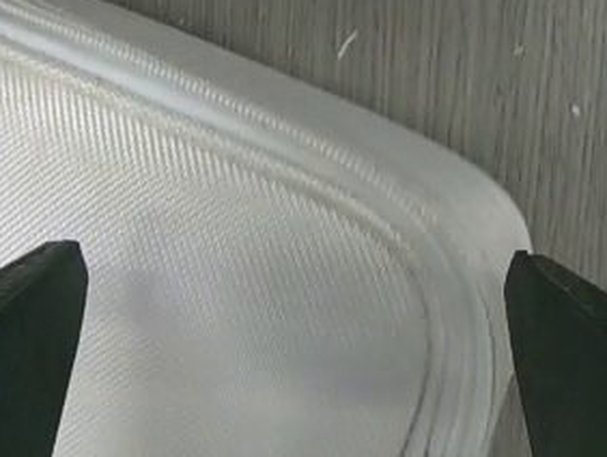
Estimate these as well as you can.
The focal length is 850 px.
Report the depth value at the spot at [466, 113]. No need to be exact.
248mm
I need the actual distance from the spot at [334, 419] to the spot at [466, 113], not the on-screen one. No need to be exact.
110mm
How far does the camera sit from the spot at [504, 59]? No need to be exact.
242mm
